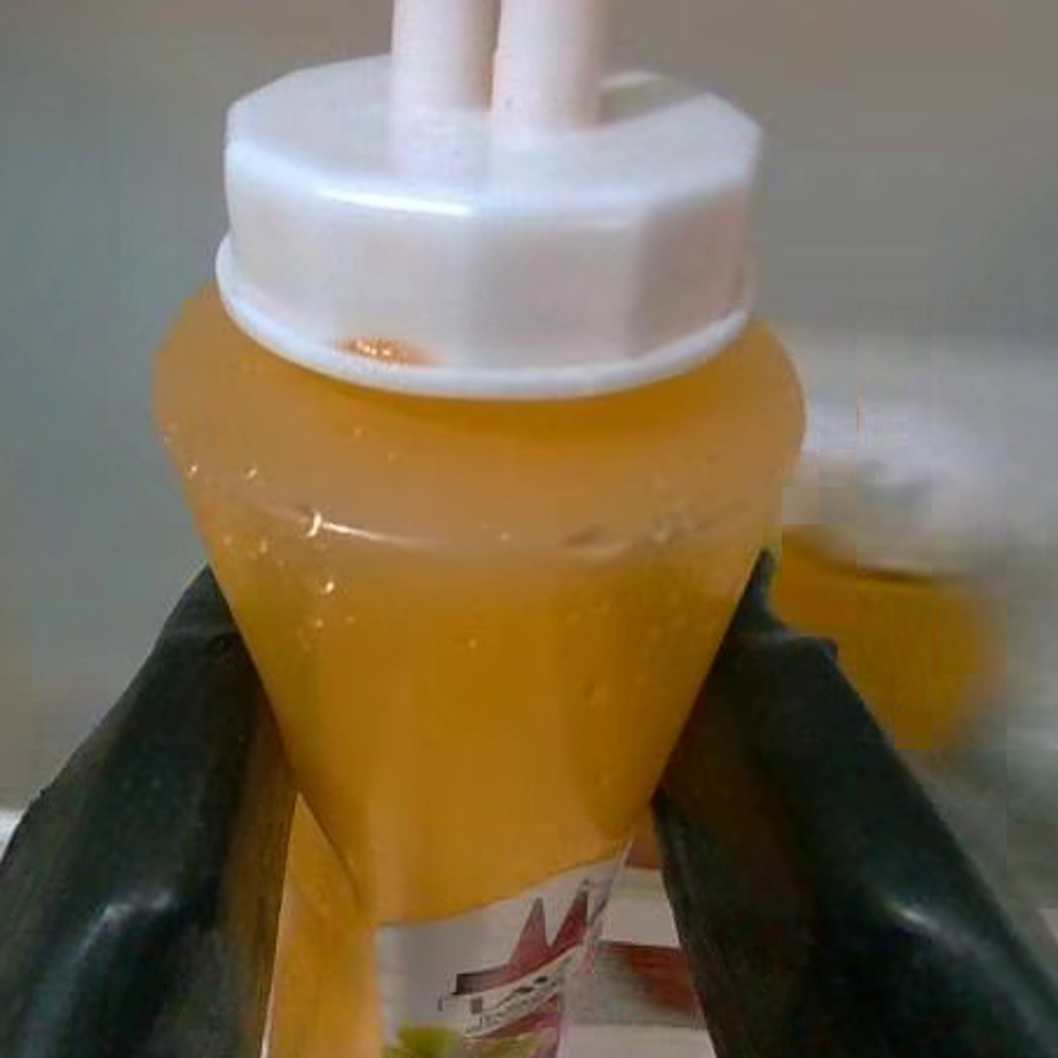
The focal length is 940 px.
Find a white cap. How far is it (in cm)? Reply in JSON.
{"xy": [457, 228], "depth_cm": 5.3}
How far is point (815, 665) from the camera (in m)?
0.068
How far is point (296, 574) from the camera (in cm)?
5.9
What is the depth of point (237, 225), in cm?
6.1
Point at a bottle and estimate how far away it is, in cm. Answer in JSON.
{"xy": [483, 410], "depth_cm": 5.9}
